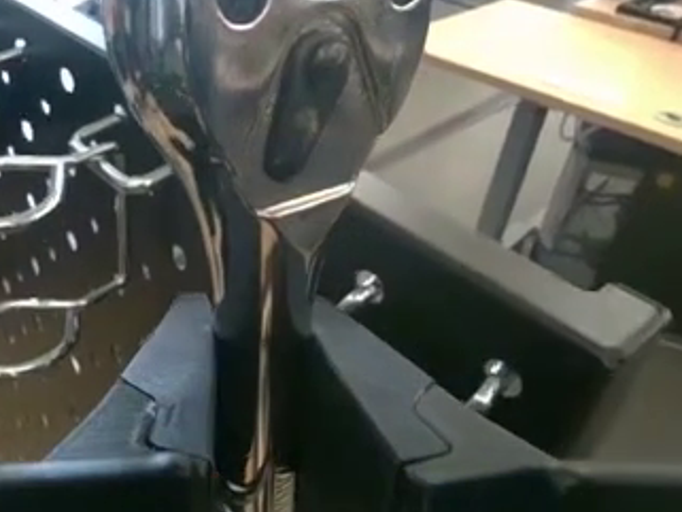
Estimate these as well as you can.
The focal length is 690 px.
Q: does the spot at pixel (527, 94) sit further than 3 meters away from the lens
Return JSON.
A: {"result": false}
Q: Can you measure the spot at pixel (217, 124) to the spot at pixel (394, 137) in m? Return JSON.
A: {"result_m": 3.10}
Q: Please determine whether the spot at pixel (364, 64) is closer to the camera than the spot at pixel (523, 77). Return JSON.
A: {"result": true}
Q: What's the range from the camera to the spot at pixel (217, 124) in m? Return JSON.
A: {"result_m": 0.08}
